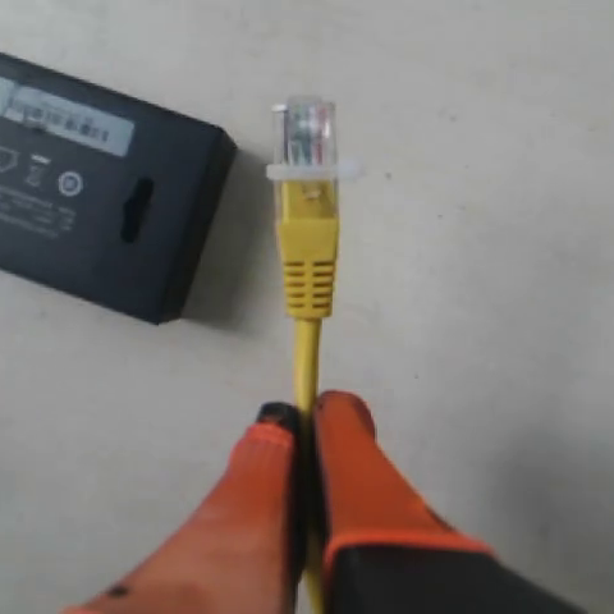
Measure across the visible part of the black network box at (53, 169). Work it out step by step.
True span: about 5.2 cm
Edges: (18, 276), (84, 81)
Apparent span = sqrt((84 - 18)^2 + (276 - 81)^2) = 206 px
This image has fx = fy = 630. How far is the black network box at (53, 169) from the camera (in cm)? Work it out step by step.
Distance = focal length * true span / apparent span = 630 * 5.2 / 206 = 15.9 cm
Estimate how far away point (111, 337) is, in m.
0.182
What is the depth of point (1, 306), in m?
0.184
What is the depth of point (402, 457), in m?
0.178
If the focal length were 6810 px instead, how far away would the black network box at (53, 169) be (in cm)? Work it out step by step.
Distance = focal length * true span / apparent span = 6810 * 5.2 / 206 = 171.9 cm
